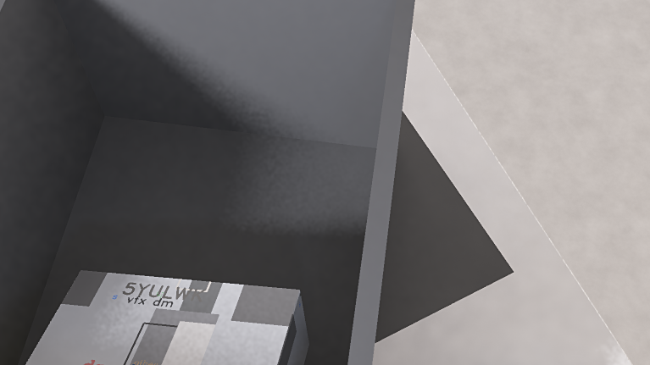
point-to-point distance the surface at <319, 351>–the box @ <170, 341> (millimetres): 146
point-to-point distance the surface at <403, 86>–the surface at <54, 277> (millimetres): 364
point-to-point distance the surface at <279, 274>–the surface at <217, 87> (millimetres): 176
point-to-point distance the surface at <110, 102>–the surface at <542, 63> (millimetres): 1419
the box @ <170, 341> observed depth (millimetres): 544
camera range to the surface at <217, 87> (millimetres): 696
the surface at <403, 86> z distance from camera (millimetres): 510
